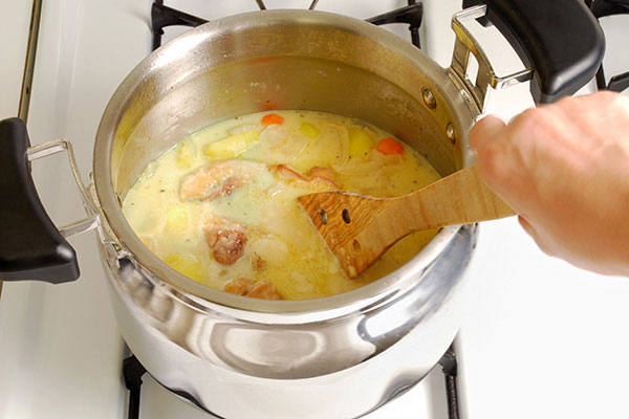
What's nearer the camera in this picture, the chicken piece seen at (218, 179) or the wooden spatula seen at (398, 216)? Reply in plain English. The wooden spatula is the nearer one.
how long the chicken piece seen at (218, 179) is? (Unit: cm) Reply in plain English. My estimate is 6.2 cm.
